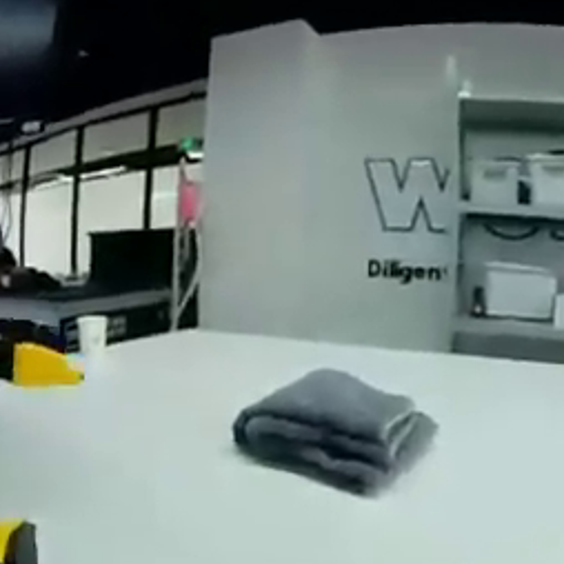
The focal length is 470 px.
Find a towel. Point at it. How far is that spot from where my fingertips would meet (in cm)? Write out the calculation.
Where the fingertips would meet: at (326, 512), depth ≈ 12.8 cm
Towel: at (334, 427), depth ≈ 46.6 cm
Forward = object depth - fingertip depth = 46.6 - 12.8 = 33.8 cm
Right of the fingertips ≈ 3.6 cm
Down from the fingertips ≈ 5.3 cm
Straight-line distance = √(forward² + right² + down²) = √(33.8² + 3.6² + 5.3²) = 34.4 cm
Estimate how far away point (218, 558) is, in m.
0.323
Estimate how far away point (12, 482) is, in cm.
39.8
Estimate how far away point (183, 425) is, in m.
0.613
